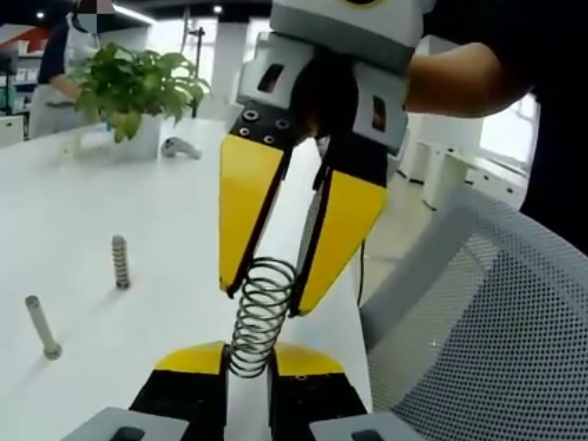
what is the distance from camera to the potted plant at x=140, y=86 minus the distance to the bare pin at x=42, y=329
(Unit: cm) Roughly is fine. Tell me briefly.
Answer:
by 45 centimeters
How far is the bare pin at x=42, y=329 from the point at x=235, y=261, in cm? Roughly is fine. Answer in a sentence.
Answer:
It's about 19 centimeters.
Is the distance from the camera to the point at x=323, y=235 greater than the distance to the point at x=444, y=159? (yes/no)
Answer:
No
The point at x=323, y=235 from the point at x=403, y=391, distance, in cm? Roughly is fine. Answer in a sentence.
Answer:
My estimate is 22 centimeters.
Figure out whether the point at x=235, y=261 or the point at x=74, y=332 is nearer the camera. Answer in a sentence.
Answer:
That would be the point at x=235, y=261.
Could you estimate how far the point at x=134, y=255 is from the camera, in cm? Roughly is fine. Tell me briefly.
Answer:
Approximately 31 centimeters.
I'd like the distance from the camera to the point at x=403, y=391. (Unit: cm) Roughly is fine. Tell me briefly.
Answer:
Roughly 22 centimeters from the viewpoint.
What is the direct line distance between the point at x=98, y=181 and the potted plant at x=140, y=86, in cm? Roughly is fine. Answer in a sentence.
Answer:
I get 27 centimeters.
